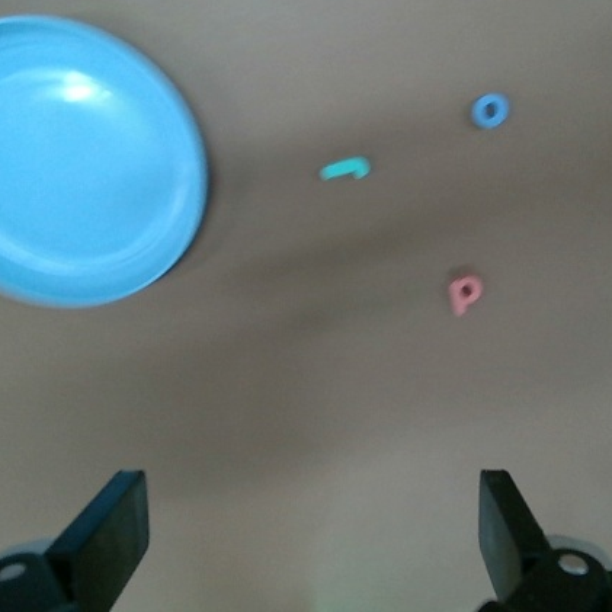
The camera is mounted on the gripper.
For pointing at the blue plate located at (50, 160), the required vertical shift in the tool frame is up.
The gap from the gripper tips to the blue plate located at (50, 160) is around 34cm.
